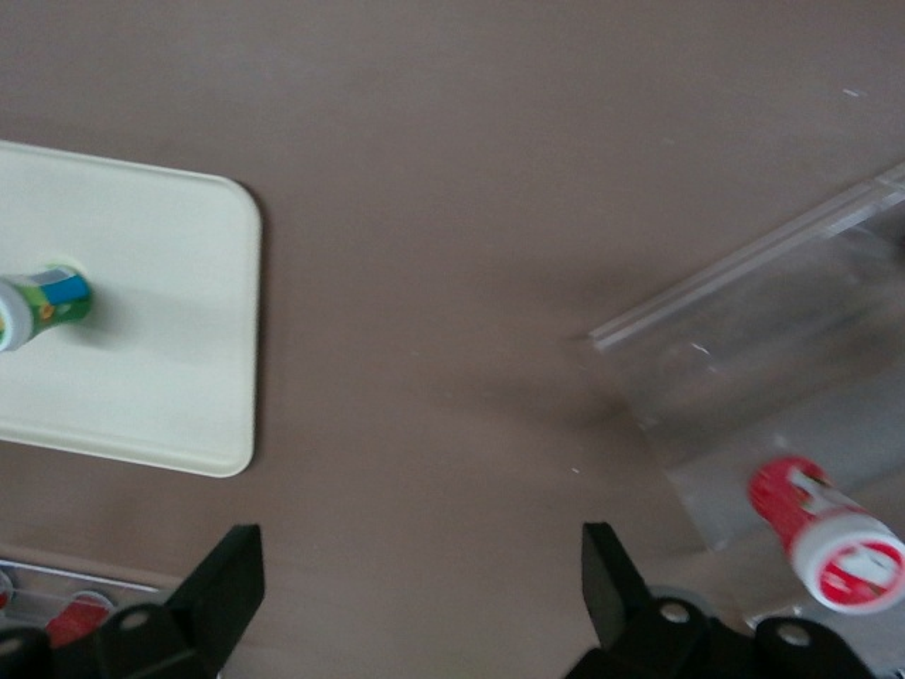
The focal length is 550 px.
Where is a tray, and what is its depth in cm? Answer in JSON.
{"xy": [156, 326], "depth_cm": 46.4}
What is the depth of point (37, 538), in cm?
54.8
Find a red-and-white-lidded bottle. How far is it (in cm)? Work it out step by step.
Pixel: (827, 531)
Opposite edges: (794, 570), (859, 505)
Apparent size = sqrt((859 - 794)^2 + (570 - 505)^2) = 92 px
True size ≈ 5.4 cm
Depth = focal length * true size / apparent size = 550 * 5.4 / 92 = 32.3 cm
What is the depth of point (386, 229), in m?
0.427
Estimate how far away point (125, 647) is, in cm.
8.9
